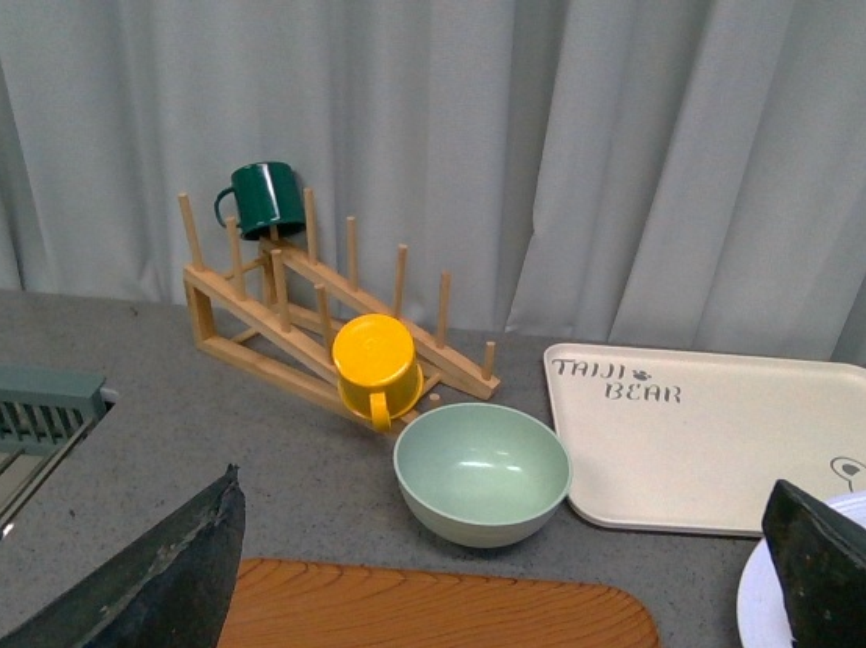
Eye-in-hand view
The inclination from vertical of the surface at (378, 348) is 53 degrees.
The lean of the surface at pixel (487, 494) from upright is 89 degrees.
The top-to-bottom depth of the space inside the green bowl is 4.8 cm.
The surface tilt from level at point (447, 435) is 60 degrees.
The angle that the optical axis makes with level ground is 28 degrees.
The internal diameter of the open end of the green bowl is 13.5 cm.
